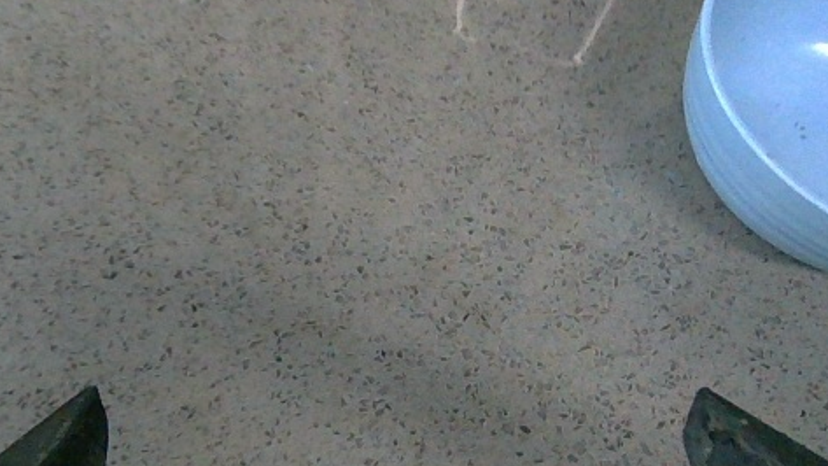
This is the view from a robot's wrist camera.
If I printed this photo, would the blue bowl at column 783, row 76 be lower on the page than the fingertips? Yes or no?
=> no
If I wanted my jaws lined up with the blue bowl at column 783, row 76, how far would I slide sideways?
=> right: 17.1 cm
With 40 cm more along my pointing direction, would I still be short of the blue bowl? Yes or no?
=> no
